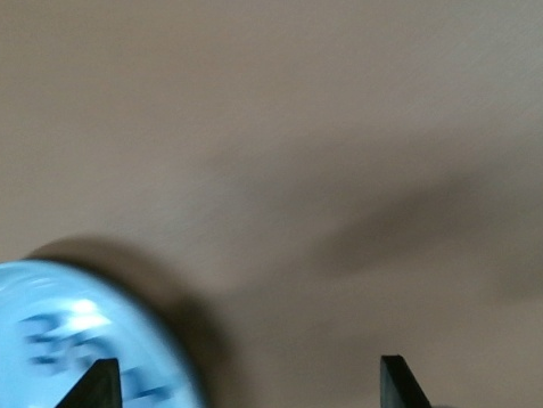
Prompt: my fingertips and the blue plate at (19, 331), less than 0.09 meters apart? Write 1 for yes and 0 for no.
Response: 0

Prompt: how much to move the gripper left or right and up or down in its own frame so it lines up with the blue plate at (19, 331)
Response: 0.151 meters left and 0.032 meters down

